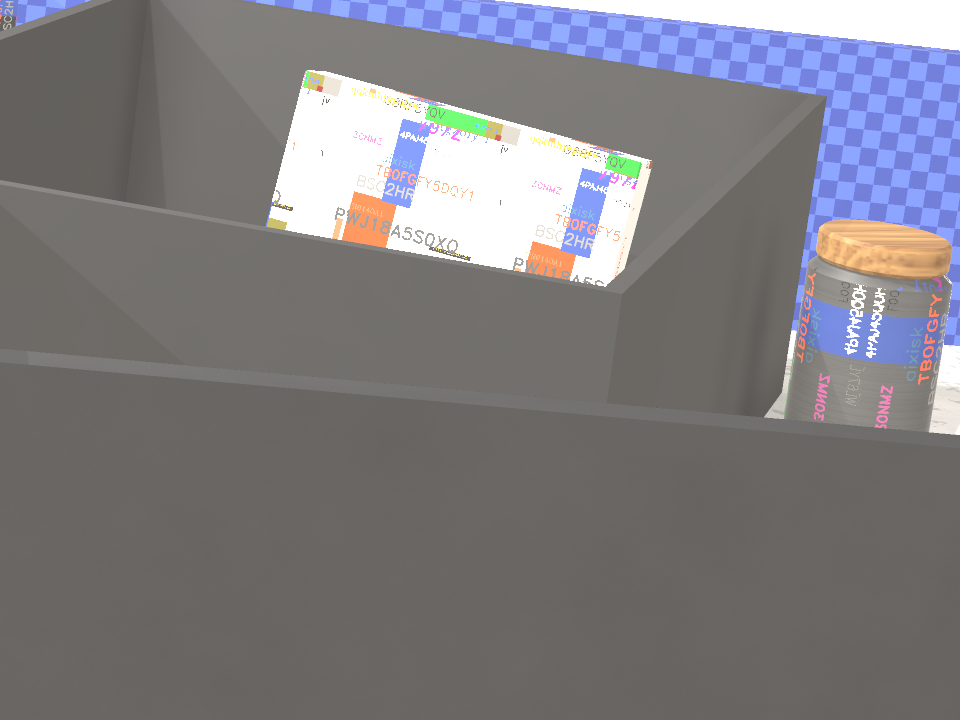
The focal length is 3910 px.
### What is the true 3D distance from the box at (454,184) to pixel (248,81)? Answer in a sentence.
They're about 0.26 metres apart.

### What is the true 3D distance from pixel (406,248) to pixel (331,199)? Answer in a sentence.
They're about 0.05 metres apart.

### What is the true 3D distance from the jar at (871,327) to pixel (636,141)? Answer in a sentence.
They're about 0.32 metres apart.

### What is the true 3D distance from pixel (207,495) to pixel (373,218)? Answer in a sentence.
They're about 0.61 metres apart.

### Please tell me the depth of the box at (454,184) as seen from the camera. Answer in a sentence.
The depth is 2.00 metres.

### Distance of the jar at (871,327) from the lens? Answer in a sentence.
It's 1.89 metres away.

